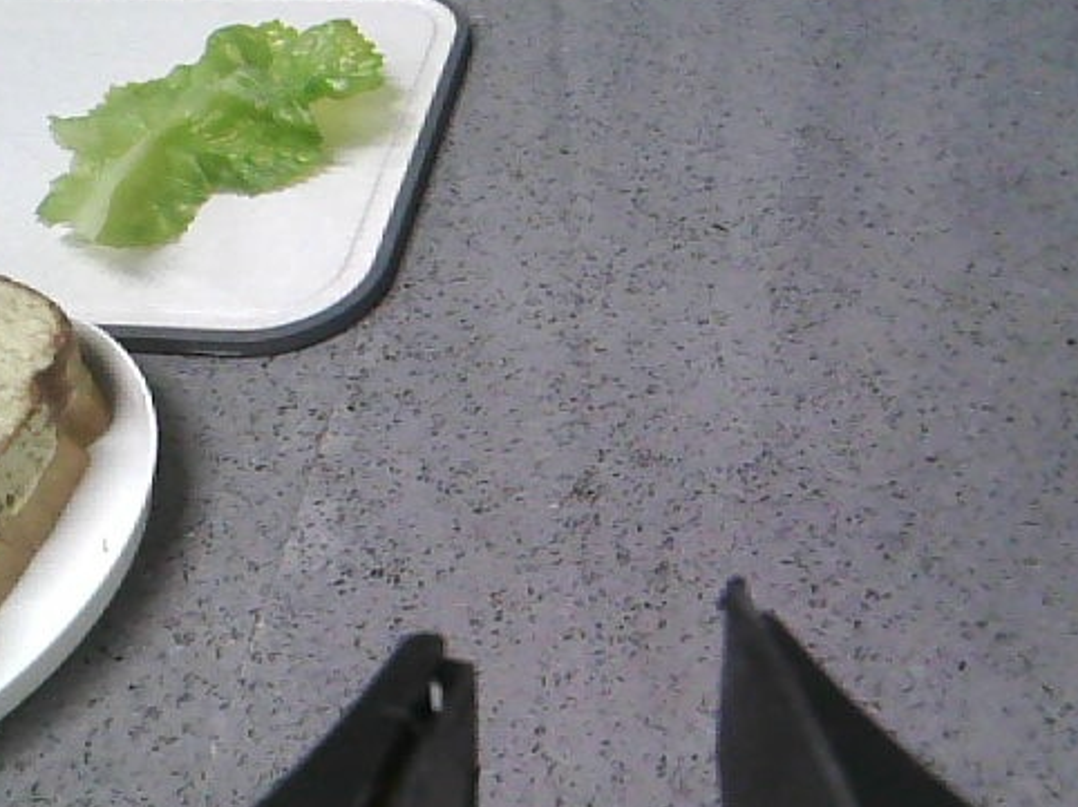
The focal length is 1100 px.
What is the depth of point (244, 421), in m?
0.352
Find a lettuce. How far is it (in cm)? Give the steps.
Location: (227, 124)
Edges: (39, 205), (377, 51)
Apparent size = √((377 − 39)² + (205 − 51)²) = 371 px
Physical size ≈ 14.5 cm
Distance = focal length × physical size / apparent size = 1100 × 14.5 / 371 = 43.0 cm
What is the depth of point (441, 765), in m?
0.097
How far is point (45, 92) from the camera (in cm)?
48.9
